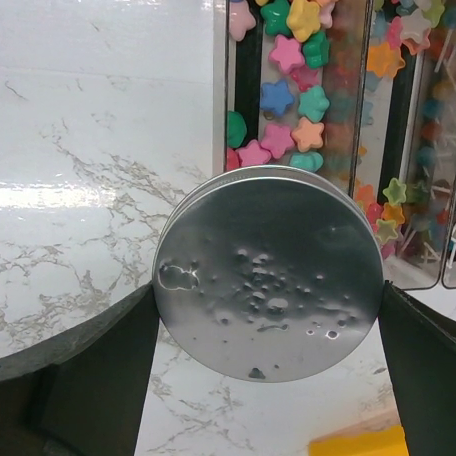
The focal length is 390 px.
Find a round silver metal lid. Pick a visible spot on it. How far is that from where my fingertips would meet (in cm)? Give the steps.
Where the fingertips would meet: at (270, 295), depth ≈ 14.9 cm
Round silver metal lid: at (269, 277), depth ≈ 13.5 cm
Forward = object depth - fingertip depth = 13.5 - 14.9 = -1.4 cm
Right of the fingertips ≈ 0.0 cm
Down from the fingertips ≈ -0.8 cm
Straight-line distance = √(forward² + right² + down²) = √((-1.4)² + 0.0² + (-0.8)²) = 1.6 cm
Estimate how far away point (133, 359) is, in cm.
11.7
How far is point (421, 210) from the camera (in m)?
0.315
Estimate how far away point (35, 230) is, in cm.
25.3
